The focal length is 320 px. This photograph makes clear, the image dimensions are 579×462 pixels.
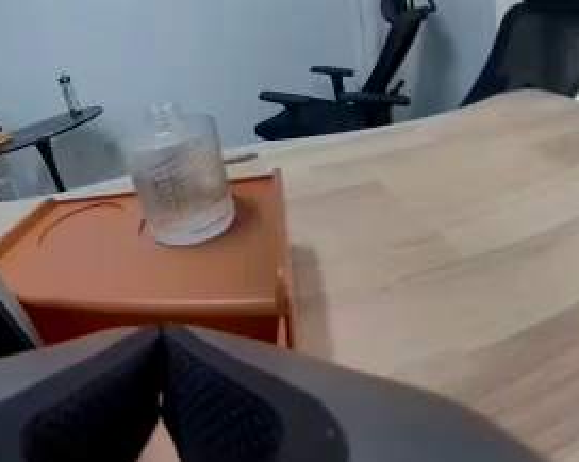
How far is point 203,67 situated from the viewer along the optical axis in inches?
67.97

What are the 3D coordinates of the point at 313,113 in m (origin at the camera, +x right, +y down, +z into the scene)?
(0.130, -0.521, 1.459)

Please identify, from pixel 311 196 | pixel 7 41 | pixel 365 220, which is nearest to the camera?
pixel 365 220

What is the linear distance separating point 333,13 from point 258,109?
73.9 centimetres

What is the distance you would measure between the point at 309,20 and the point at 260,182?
1.871m

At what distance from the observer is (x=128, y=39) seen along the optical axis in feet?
4.986

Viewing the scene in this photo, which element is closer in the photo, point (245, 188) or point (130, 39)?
point (245, 188)

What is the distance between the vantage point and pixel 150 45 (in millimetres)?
1575

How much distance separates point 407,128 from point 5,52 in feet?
7.623

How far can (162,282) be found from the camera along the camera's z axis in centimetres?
18.4

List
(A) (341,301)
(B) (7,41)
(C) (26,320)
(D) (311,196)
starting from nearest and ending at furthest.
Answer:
(C) (26,320)
(A) (341,301)
(D) (311,196)
(B) (7,41)

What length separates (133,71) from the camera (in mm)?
1633

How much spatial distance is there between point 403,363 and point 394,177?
246 mm

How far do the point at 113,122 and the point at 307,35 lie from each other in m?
1.350

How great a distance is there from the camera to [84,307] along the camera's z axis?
16.6 centimetres

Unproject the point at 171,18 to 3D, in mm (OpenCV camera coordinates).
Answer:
(-606, -1235, 1524)

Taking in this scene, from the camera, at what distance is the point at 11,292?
16.7 cm

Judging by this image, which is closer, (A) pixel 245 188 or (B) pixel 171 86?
(A) pixel 245 188

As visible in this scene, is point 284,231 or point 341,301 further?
point 341,301

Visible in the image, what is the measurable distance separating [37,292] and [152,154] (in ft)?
0.406

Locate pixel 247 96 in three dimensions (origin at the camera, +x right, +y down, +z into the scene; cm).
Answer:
(-22.0, -81.8, 188.7)

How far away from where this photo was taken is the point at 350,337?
0.770 ft

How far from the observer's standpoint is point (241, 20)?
1633 millimetres
